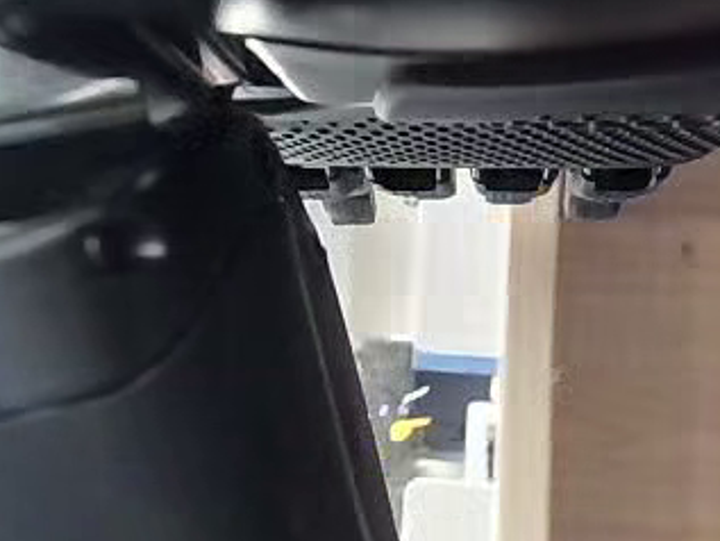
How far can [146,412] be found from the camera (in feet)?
0.160

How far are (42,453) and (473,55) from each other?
43 mm

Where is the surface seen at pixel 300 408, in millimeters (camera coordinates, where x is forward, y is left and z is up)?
(61, 5, -12)

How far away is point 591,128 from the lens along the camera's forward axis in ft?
0.256

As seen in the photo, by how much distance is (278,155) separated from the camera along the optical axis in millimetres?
66

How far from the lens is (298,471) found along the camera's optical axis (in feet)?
0.195

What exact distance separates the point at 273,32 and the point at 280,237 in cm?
1.7

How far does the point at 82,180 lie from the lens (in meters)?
0.051

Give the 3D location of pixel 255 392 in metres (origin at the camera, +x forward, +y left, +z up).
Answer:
(0.056, 0.008, -0.010)

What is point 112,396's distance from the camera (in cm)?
4.8

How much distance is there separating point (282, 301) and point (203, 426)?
0.013m

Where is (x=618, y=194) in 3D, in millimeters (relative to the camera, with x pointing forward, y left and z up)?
(111, -42, 12)

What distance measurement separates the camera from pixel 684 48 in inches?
2.03

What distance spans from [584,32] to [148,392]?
0.133 ft

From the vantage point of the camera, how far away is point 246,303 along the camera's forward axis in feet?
0.183

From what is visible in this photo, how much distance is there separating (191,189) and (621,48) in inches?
1.32

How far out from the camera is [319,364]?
0.065 m
